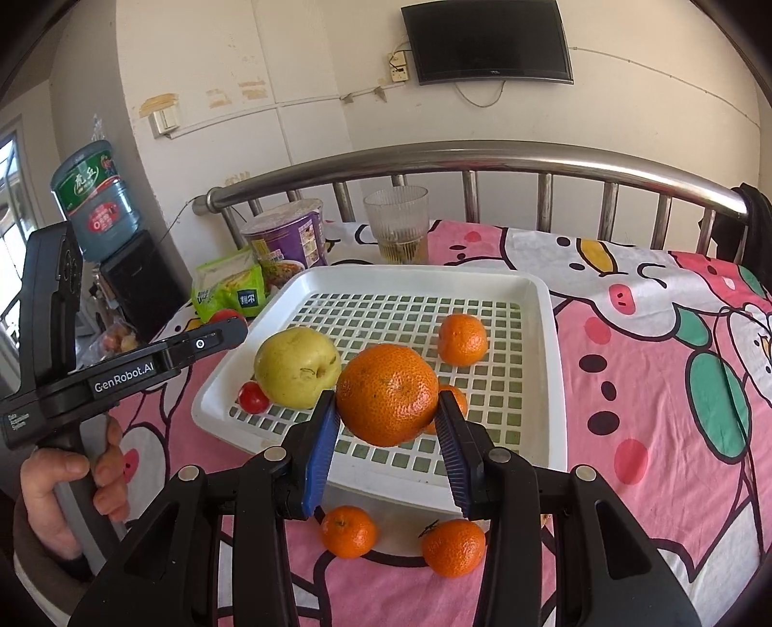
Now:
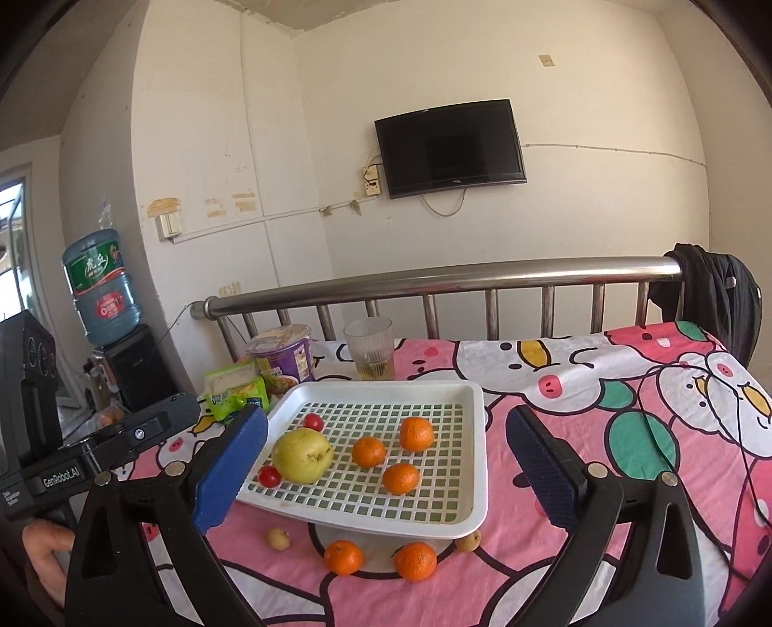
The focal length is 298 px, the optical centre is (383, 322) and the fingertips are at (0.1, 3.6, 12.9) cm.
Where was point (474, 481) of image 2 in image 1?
[548, 422]
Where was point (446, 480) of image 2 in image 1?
[502, 415]
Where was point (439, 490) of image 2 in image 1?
[494, 430]
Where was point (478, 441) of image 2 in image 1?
[551, 359]
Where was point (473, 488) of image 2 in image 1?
[546, 433]
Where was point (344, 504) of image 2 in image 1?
[353, 445]
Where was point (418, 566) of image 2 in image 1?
[460, 560]
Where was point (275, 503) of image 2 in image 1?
[256, 442]
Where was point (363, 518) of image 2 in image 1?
[379, 474]
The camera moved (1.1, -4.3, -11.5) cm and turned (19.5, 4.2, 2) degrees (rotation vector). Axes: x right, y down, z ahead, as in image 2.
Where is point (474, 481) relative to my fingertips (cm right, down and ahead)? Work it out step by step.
Same point in image 1: (548, 422)
Lens distortion: too large to triangulate
Estimated depth ≈ 26.2 cm
Right of the camera ≈ 9.2 cm
Down from the camera ≈ 16.2 cm
Offset = (right, down, depth) - fingertips = (9.2, 16.2, 26.2) - (0.1, 3.6, 12.9) = (9.1, 12.6, 13.3) cm
Between the fingers? no
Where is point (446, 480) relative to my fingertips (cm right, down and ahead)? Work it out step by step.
Same point in image 1: (502, 415)
Lens distortion: noticeable, but triangulation still works here
Without the rotation = (502, 415) rotated by (-19.5, -4.2, -2) degrees = (502, 535)
Parallax in x = 502 - 446 = 56 px
Pixels from centre = 502 - 383 = 119 px
Depth = (focal length * move right - pixels from centre * move ahead) / parallax = (298 * 1.1 - 119 * (-11.5)) / 56 = (327.8 - (-1368.5)) / 56 = 1696.3 / 56 = 30.3 cm
Right of the camera ≈ 7.2 cm
Down from the camera ≈ 18.2 cm
Offset = (right, down, depth) - fingertips = (7.2, 18.2, 30.3) - (0.1, 3.6, 12.9) = (7.1, 14.6, 17.4) cm
Between the fingers? no
